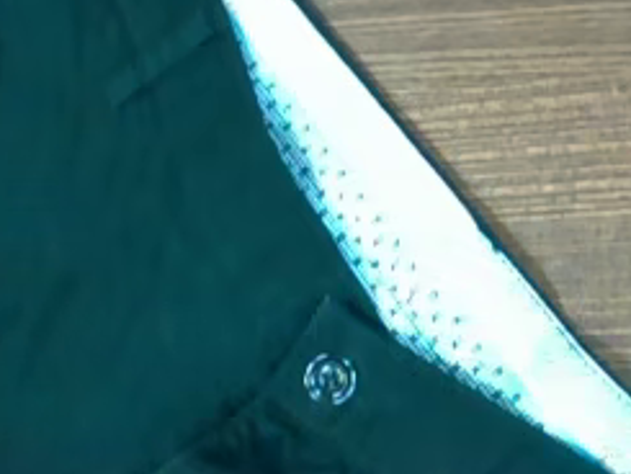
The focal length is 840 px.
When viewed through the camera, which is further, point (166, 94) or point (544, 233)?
point (166, 94)

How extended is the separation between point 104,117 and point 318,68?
0.246ft

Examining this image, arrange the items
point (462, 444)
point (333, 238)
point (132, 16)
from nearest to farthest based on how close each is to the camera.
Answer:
point (462, 444) → point (333, 238) → point (132, 16)

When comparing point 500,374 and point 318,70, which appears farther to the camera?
point 318,70

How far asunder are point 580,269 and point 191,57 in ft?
0.471

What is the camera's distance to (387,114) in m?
0.267

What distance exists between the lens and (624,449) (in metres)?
0.230

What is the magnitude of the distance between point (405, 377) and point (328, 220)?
55 mm

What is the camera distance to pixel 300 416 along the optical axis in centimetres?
25.6

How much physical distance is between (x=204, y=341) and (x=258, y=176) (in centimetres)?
5.6

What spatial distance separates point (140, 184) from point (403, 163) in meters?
0.088

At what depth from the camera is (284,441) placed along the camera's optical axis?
10.11 inches

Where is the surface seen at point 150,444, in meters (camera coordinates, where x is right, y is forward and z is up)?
(-0.053, 0.269, -0.067)

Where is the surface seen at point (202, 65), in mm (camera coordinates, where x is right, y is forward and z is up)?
(-38, 282, 57)

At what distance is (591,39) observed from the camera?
254 millimetres

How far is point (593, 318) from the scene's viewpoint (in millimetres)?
240

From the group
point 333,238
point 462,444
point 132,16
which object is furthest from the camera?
point 132,16

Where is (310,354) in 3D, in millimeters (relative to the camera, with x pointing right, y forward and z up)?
(-1, 257, -36)

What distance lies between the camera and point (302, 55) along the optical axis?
27.7cm

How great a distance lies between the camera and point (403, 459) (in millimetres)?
243

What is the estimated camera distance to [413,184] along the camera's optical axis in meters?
0.260

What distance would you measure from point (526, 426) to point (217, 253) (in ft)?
0.359

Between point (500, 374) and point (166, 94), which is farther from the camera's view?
point (166, 94)
